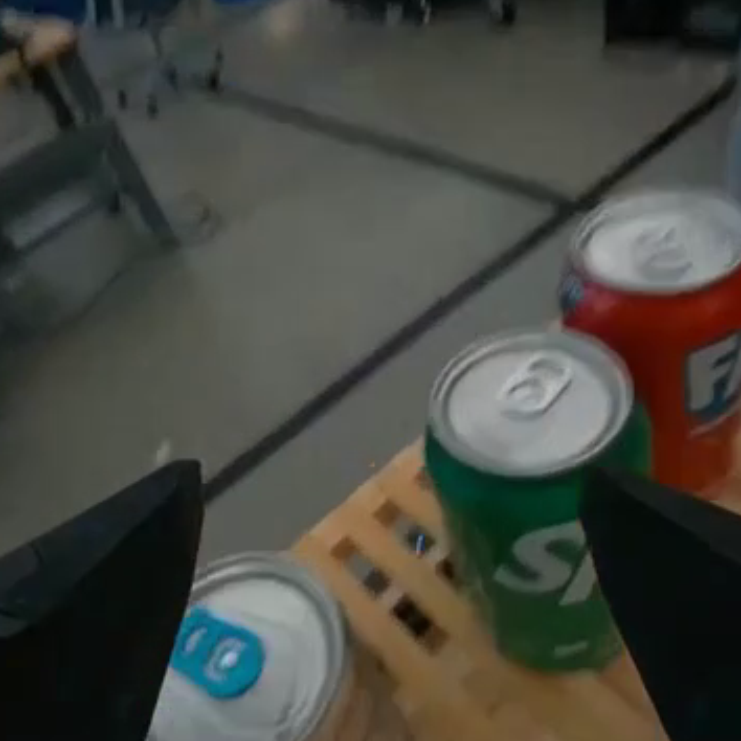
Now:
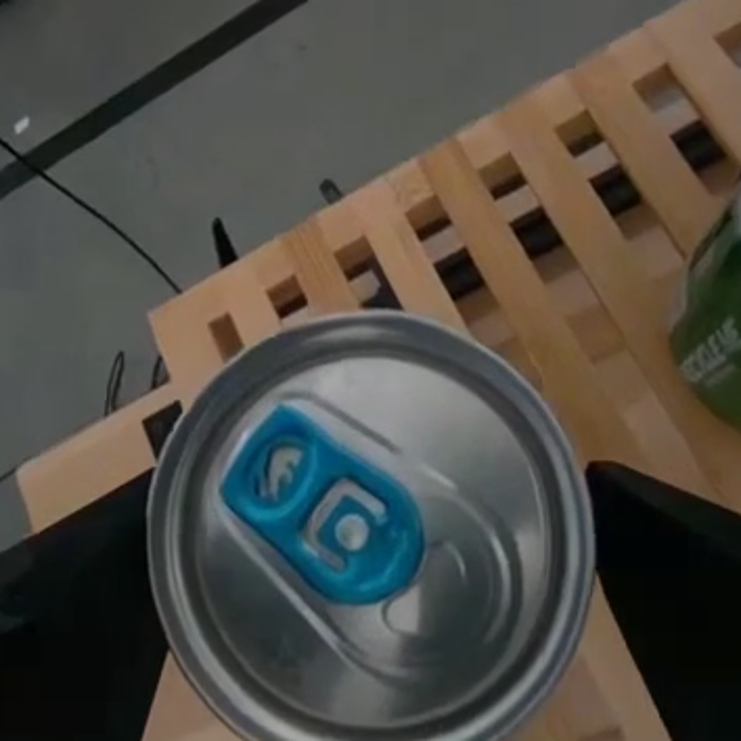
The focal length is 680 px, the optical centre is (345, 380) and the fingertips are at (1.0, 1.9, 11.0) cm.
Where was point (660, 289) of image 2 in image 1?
[475, 612]
